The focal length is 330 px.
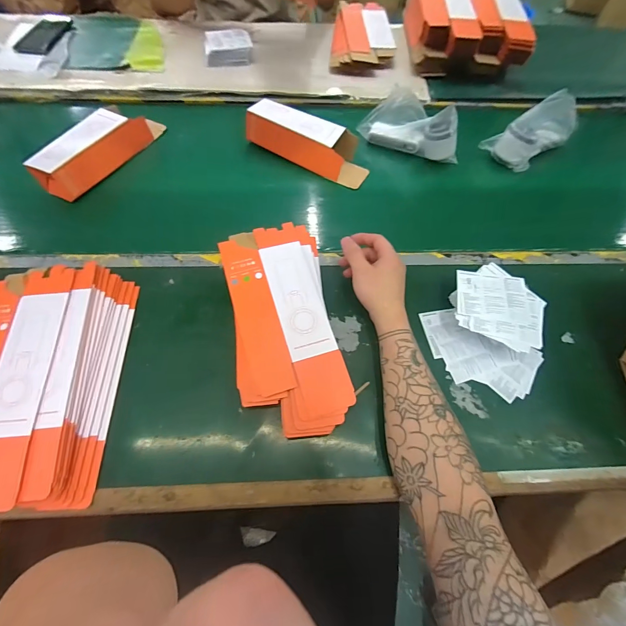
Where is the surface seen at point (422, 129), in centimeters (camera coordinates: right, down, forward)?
(20.9, -34.9, 62.6)

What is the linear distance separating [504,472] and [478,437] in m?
0.046

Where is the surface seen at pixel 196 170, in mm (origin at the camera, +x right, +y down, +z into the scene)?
(-231, -282, 649)

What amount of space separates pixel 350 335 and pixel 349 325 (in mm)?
16

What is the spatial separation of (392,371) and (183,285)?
0.326m

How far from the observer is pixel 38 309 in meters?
0.417

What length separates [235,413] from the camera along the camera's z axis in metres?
0.421

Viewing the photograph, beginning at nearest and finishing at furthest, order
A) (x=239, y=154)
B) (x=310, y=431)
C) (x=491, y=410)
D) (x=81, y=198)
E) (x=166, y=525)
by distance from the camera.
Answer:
(x=310, y=431) → (x=491, y=410) → (x=166, y=525) → (x=81, y=198) → (x=239, y=154)

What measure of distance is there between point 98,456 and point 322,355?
0.292 metres

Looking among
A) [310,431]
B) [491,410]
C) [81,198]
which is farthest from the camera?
[81,198]

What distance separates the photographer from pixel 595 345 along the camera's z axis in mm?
482

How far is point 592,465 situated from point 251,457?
16.84 inches

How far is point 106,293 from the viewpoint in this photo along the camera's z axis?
1.485ft

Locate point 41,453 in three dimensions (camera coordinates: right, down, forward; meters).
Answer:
(-0.294, 0.152, 0.354)

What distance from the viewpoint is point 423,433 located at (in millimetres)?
353

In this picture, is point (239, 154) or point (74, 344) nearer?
point (74, 344)

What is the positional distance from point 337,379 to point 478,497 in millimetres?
185

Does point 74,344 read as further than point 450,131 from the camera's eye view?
No

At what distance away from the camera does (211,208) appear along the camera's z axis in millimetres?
671

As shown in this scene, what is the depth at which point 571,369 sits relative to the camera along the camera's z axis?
474mm

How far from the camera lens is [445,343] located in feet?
1.539

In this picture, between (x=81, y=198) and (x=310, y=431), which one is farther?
(x=81, y=198)

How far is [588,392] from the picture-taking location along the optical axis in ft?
1.524
